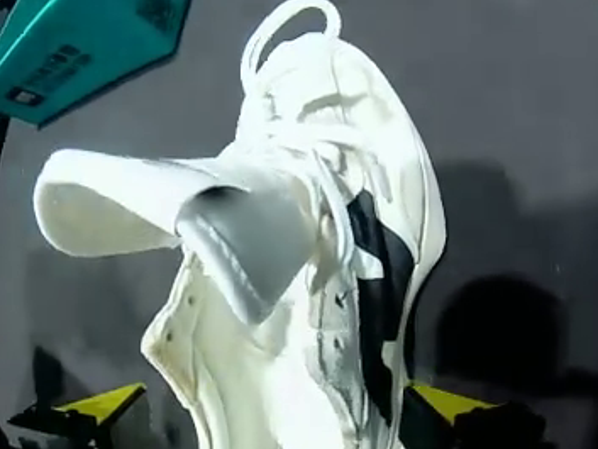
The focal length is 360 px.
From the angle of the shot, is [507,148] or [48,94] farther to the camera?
[48,94]

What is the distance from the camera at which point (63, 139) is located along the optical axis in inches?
16.94

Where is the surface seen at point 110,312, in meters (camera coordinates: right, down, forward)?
(-0.186, 0.084, 0.313)

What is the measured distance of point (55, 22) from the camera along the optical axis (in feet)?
0.816

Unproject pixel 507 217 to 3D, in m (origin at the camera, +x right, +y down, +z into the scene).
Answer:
(0.116, -0.006, 0.176)

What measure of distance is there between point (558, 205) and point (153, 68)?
38.5 cm

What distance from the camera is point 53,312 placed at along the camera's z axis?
0.376 meters

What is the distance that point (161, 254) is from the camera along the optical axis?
28.8 cm

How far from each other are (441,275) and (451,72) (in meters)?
0.128

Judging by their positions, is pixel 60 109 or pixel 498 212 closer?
pixel 498 212

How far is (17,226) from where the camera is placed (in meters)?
0.483

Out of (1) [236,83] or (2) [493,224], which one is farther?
(1) [236,83]

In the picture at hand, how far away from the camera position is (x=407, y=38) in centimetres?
21.9

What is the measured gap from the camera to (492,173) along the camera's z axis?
0.183 metres

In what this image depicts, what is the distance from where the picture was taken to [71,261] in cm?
36.4

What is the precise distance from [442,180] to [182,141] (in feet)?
0.713

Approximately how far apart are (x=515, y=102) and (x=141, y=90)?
0.351 meters
